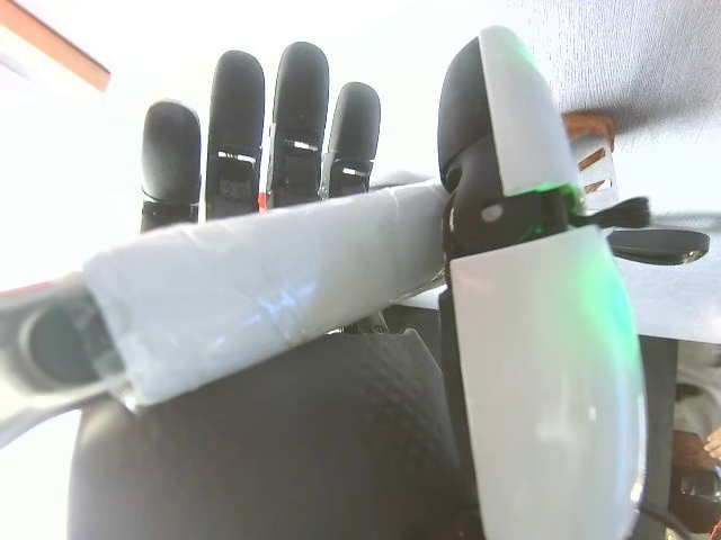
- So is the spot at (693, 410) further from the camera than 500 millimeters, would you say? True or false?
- True.
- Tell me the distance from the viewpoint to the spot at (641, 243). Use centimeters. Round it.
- 25 centimeters.
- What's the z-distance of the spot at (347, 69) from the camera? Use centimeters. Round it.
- 18 centimeters.
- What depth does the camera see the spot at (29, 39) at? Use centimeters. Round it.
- 18 centimeters.
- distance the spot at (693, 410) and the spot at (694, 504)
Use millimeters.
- 263 millimeters.
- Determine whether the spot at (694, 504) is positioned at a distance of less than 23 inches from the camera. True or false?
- False.
